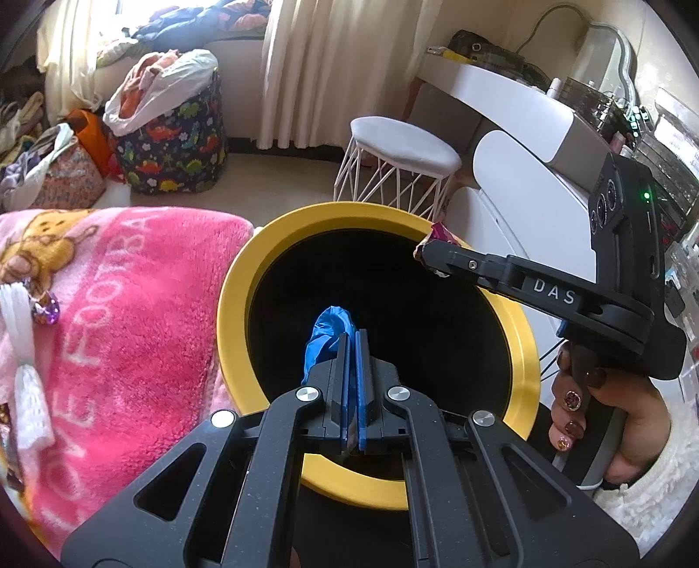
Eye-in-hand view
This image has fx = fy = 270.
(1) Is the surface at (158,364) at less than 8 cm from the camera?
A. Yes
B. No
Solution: B.
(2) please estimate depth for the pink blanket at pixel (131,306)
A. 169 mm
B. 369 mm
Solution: A.
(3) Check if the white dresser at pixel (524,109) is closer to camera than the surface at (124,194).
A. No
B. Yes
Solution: B.
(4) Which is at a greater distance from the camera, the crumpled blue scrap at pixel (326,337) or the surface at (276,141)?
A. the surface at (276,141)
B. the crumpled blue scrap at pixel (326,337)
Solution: A.
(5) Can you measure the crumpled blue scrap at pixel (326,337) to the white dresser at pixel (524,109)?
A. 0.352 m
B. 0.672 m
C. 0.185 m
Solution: B.
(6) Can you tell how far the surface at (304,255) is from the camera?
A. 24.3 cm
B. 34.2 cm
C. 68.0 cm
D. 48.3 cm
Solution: A.
